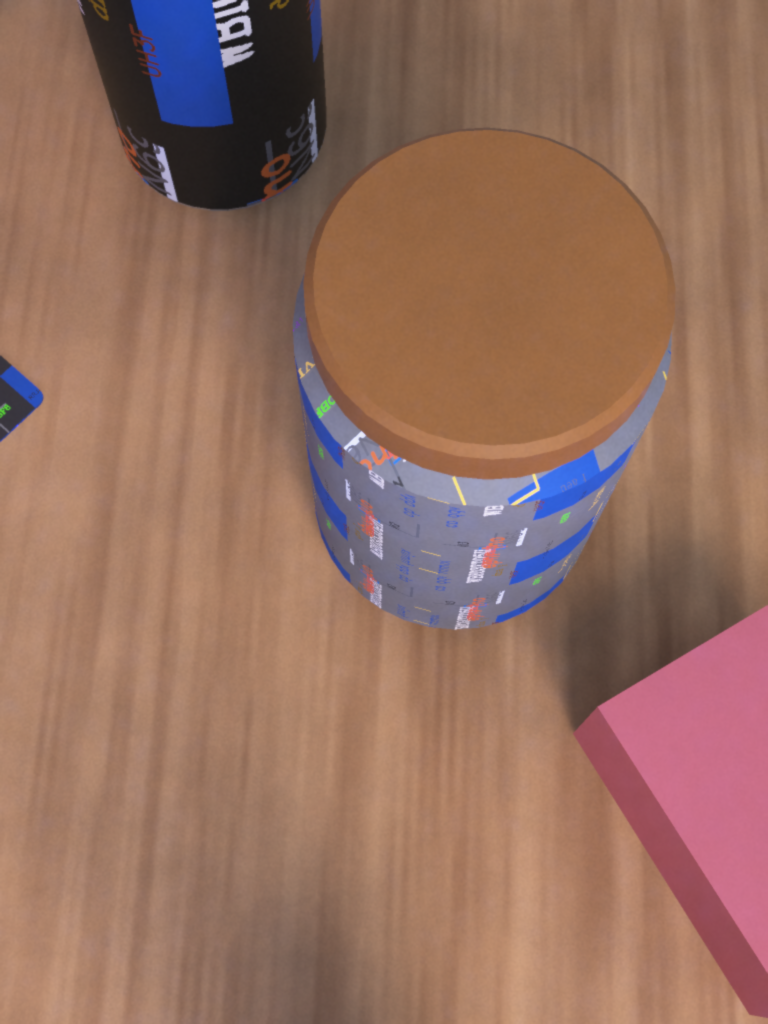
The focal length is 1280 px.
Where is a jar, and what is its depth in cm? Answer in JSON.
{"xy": [476, 368], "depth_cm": 24.5}
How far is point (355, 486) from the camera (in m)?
0.276
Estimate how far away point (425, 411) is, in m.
0.242
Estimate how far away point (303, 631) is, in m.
0.361
